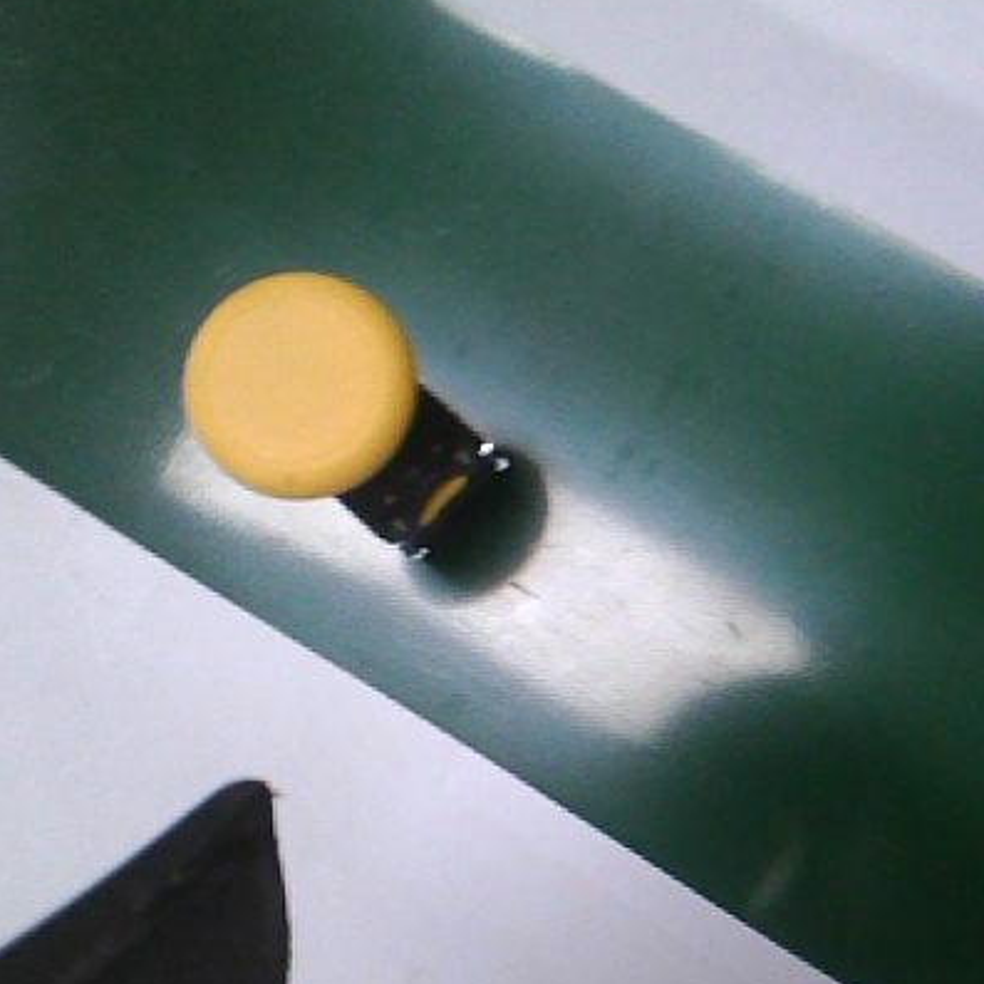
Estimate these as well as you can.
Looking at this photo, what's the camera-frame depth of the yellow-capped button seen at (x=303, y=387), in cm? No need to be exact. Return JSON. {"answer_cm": 17}
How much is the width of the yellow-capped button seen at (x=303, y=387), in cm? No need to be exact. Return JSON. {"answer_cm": 3}
